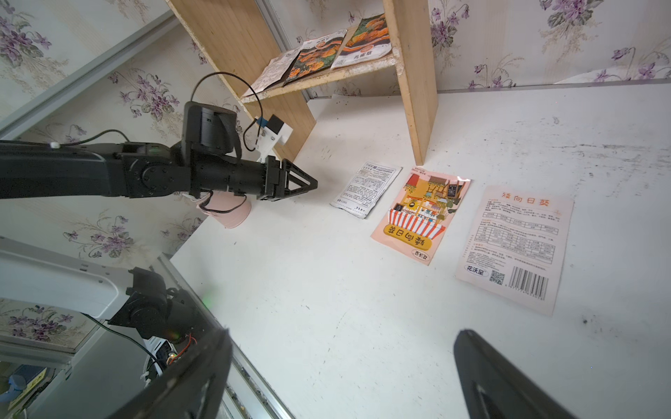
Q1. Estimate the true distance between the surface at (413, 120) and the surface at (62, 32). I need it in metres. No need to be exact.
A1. Roughly 0.74 m.

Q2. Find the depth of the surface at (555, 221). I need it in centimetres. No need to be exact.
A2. 33 cm or so.

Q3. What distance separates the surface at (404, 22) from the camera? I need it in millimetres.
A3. Approximately 336 mm.

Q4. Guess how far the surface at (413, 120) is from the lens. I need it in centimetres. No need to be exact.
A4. Estimated at 42 cm.

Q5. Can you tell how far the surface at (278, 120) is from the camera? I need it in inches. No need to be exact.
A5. I'd estimate 17 in.

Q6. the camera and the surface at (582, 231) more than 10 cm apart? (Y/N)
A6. Y

